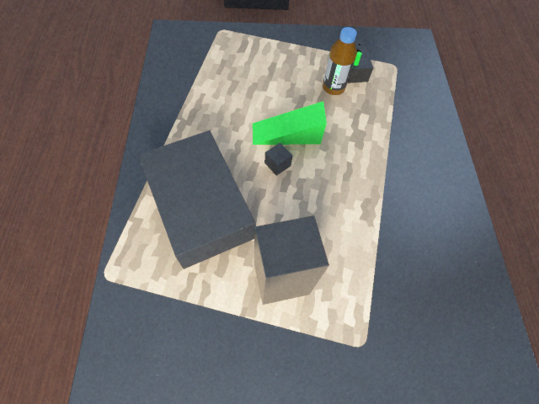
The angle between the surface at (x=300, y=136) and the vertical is 0 degrees.
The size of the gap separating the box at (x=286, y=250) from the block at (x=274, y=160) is 17cm.
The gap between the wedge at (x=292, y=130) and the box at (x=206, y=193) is 8cm.
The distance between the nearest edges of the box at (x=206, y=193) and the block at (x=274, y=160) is 8cm.
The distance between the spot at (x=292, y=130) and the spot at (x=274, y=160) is 8cm.
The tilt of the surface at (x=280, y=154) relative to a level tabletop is 0 degrees.
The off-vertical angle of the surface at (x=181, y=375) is 90 degrees.
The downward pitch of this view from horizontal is 63 degrees.
